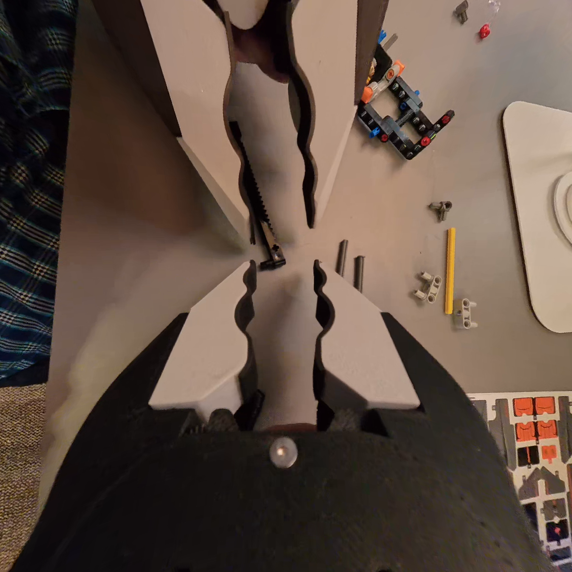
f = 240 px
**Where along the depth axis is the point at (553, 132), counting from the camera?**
246 mm

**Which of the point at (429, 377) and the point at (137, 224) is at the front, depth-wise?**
the point at (429, 377)

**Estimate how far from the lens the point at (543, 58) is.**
263 mm

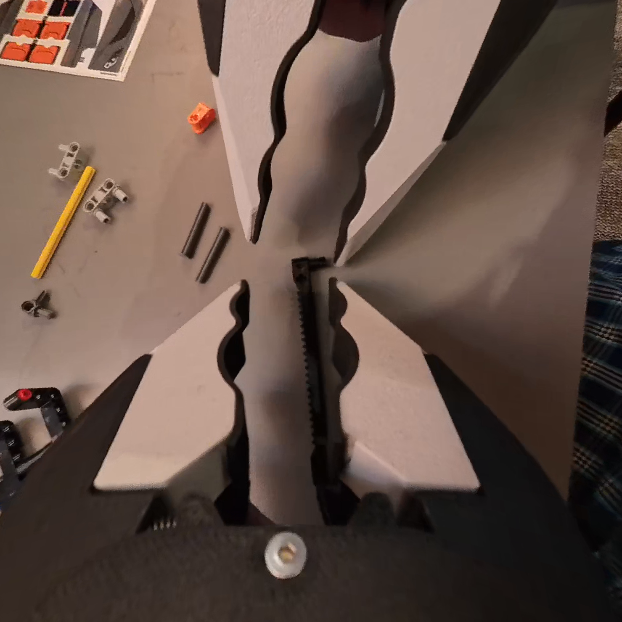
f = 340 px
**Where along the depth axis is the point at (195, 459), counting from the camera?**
64 mm

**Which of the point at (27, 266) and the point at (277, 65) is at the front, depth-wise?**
the point at (277, 65)

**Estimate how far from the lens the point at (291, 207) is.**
178 mm

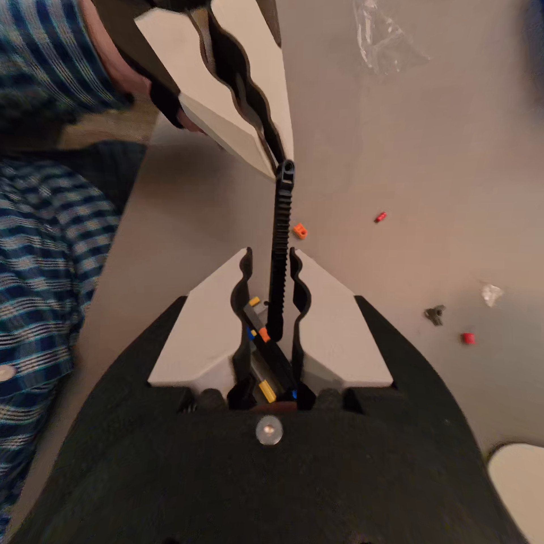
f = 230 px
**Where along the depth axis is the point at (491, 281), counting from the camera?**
206 mm

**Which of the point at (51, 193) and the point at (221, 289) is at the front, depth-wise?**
the point at (221, 289)

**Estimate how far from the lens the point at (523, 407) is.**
179 mm

